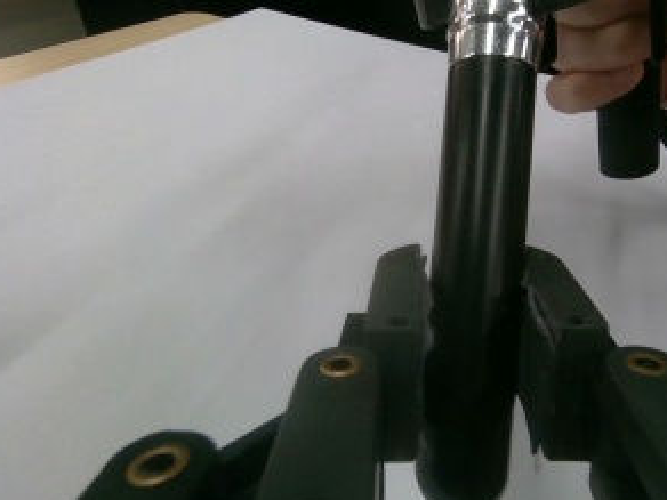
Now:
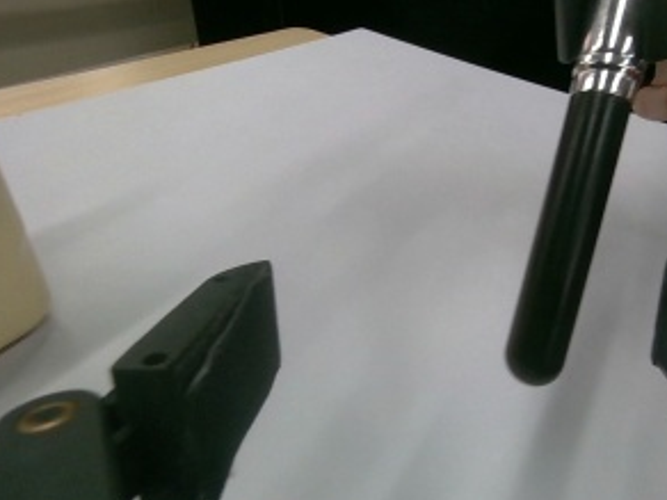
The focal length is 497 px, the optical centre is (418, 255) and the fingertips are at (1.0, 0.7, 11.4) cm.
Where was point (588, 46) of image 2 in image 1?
out of view
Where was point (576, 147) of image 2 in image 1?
[470, 126]
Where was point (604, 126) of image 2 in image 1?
[505, 96]
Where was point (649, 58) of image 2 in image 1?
[545, 6]
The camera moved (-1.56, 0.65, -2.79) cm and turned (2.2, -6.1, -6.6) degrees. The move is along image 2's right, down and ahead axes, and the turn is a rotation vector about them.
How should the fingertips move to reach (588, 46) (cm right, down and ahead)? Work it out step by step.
Same point in image 1: out of view, so can't triangulate
Depth by eye ≈ 12.8 cm
Right of the camera = (x - centre x) × depth / focal length = (588 - 418) × 12.8 / 497 = 4.4 cm
Down from the camera = (y - centre y) × depth / focal length = (46 - 255) × 12.8 / 497 = -5.4 cm
From the fingertips = (right, down, depth) - fingertips = (4.4, -5.4, 12.8) - (1.0, 0.7, 11.4) = (3.4, -6.1, 1.4) cm
Between the fingers? no
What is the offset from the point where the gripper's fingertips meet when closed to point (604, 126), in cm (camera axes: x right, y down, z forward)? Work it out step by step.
Same point in image 1: (505, 96)
Lens distortion: small
With the camera's turn undone = (505, 96) rotated by (-2.2, 6.1, 6.6) degrees = (576, 127)
Disparity in x = 576 - 604 = -28 px
Pixels from centre = 576 - 418 = 158 px
Depth = (focal length × move right - pixels from centre × move ahead) / disparity = (497 × (-1.56) - 158 × (-2.79)) / (-28) = (-775.32 - (-440.82)) / (-28) = -334.5 / (-28) = 11.9 cm
Right of the camera = (x - centre x) × depth / focal length = (604 - 418) × 11.9 / 497 = 4.5 cm
Down from the camera = (y - centre y) × depth / focal length = (126 - 255) × 11.9 / 497 = -3.1 cm
From the fingertips = (right, down, depth) - fingertips = (4.5, -3.1, 11.9) - (1.0, 0.7, 11.4) = (3.5, -3.8, 0.5) cm
Between the fingers? no
